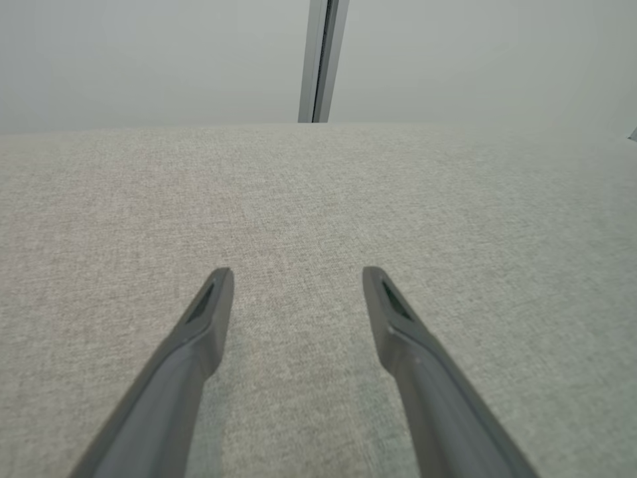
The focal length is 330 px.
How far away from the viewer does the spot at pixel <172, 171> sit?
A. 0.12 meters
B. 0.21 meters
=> B. 0.21 meters
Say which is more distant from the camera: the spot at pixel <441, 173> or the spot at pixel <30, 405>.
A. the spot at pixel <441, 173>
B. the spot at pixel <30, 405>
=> A. the spot at pixel <441, 173>
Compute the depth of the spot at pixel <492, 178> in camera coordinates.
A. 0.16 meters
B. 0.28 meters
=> B. 0.28 meters
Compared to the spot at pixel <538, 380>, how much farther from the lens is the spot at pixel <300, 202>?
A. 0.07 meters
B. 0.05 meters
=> A. 0.07 meters
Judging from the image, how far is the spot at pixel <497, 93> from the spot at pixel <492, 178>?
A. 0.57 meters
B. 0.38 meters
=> A. 0.57 meters
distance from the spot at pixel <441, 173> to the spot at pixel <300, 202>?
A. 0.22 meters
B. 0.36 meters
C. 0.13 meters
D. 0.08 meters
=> C. 0.13 meters
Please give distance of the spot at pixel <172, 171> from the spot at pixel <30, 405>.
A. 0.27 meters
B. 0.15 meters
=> B. 0.15 meters
